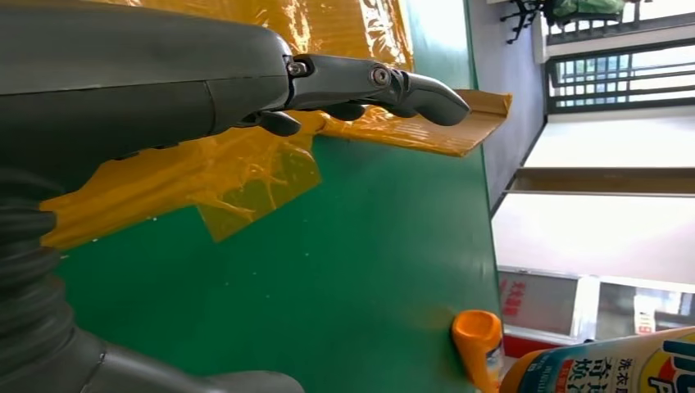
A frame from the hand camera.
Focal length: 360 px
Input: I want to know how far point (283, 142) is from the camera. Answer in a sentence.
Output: The range from the camera to point (283, 142) is 12.2 inches.
